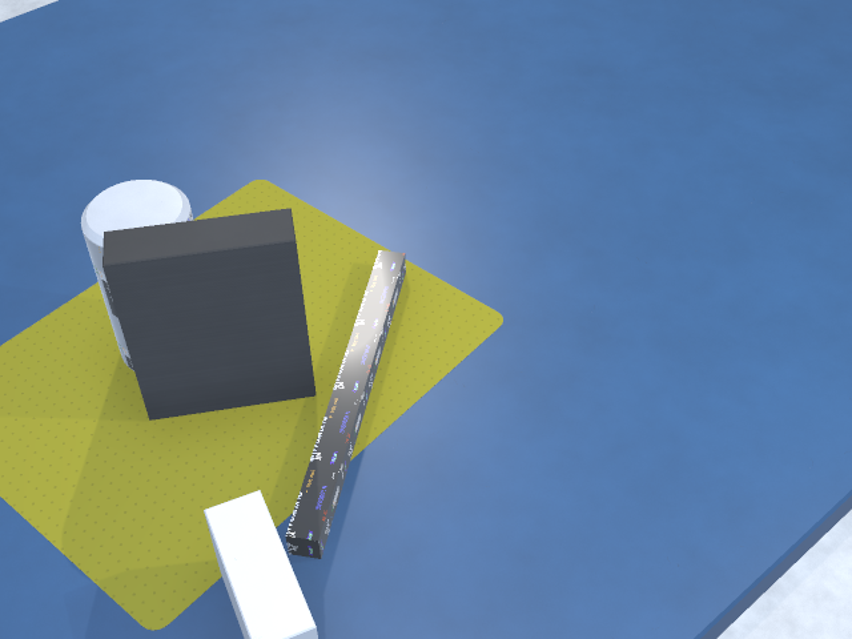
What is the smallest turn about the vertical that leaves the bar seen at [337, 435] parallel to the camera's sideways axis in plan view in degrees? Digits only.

79

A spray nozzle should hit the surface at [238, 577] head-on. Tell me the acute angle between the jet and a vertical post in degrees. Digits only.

0

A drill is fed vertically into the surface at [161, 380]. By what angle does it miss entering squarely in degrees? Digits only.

90

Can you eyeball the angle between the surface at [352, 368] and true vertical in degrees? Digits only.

90

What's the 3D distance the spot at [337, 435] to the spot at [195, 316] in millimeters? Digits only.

113

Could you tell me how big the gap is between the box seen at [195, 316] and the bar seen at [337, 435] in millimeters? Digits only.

15

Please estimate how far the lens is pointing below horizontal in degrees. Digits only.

45

